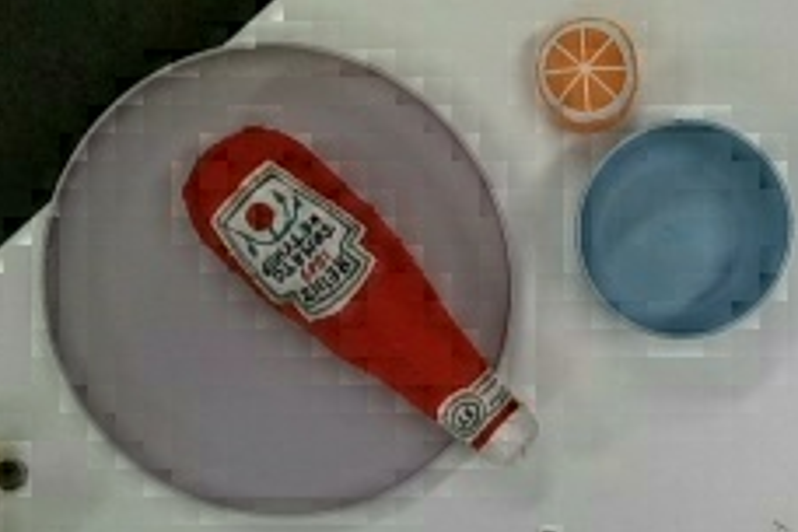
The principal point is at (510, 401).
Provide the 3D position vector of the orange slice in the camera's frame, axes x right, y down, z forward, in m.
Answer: (0.040, -0.173, 0.568)
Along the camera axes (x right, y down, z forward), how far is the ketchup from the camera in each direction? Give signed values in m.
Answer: (-0.079, -0.055, 0.531)
